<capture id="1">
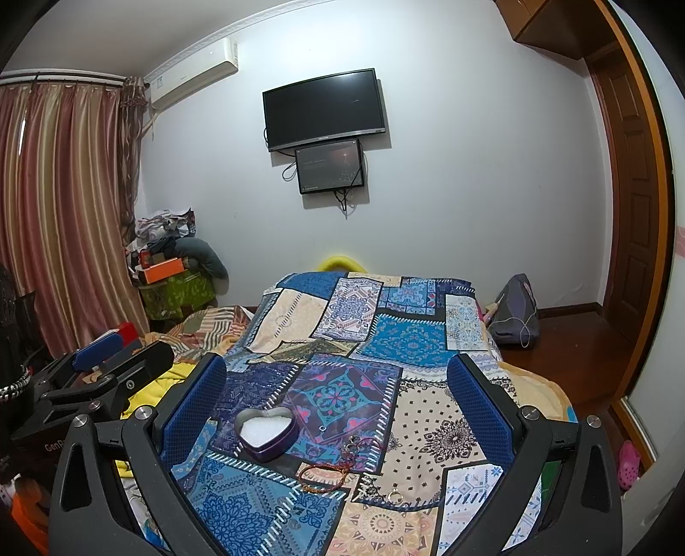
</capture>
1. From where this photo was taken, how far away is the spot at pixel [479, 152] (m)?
1.29 meters.
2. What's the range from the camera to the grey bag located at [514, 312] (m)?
1.29 meters.
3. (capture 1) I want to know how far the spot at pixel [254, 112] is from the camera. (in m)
1.49 meters.
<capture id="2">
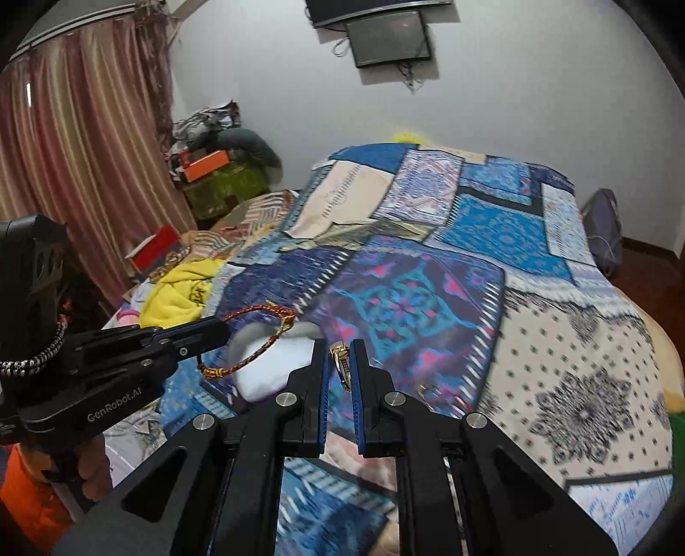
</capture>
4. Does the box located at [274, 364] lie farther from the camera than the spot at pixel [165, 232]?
No.
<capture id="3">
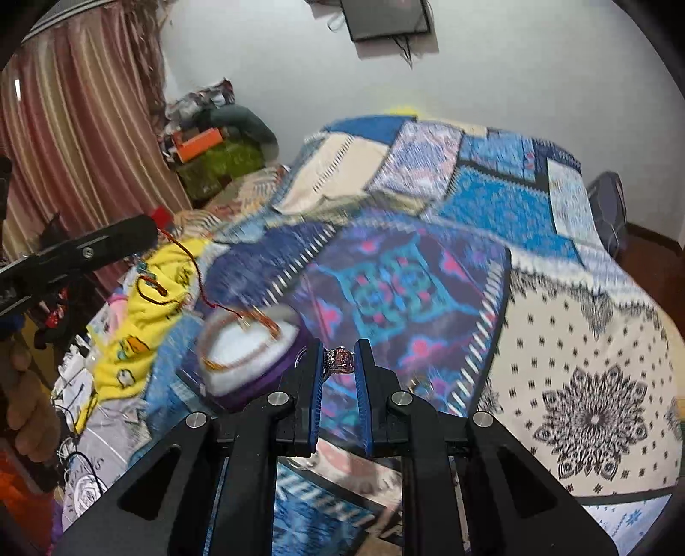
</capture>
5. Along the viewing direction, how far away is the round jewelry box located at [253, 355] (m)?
0.20 meters.
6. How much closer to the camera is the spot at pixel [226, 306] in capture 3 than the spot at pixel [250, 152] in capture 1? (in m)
1.32 meters.
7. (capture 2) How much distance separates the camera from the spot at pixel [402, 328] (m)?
0.26 meters.
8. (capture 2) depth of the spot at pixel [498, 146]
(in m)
1.05 meters.
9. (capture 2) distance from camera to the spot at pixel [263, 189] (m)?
1.79 meters.
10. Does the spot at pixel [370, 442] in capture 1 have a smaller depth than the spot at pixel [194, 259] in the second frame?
Yes.
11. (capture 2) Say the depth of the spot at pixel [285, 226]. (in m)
0.62 meters.
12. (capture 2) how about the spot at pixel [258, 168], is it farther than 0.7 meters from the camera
Yes.
